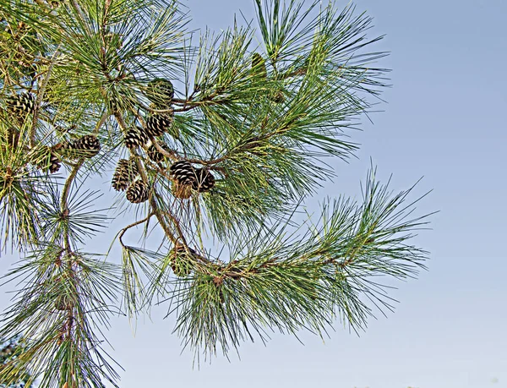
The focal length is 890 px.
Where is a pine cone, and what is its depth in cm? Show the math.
Location: (123, 174)
Opposite edges: (117, 190), (131, 160)
Apparent span = √((131 − 117)² + (190 − 160)²) = 33 px
Real span ≈ 7.5 cm
Depth = focal length × real span ÷ apparent span = 890 × 7.5 ÷ 33 = 202.3 cm
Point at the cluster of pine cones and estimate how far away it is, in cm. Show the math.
Location: (144, 139)
Opposite edges: (152, 80), (176, 196)
Apparent span = √((176 − 152)² + (196 − 80)²) = 118 px
Real span ≈ 23.6 cm
Depth = focal length × real span ÷ apparent span = 890 × 23.6 ÷ 118 = 178.0 cm
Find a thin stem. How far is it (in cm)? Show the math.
Location: (41, 97)
Opposite edges: (30, 147), (58, 46)
Apparent span = √((58 − 30)² + (147 − 46)²) = 105 px
Real span ≈ 20.6 cm
Depth = focal length × real span ÷ apparent span = 890 × 20.6 ÷ 105 = 174.6 cm
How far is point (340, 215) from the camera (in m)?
1.738
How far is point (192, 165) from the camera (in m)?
1.772
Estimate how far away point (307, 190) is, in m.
1.974
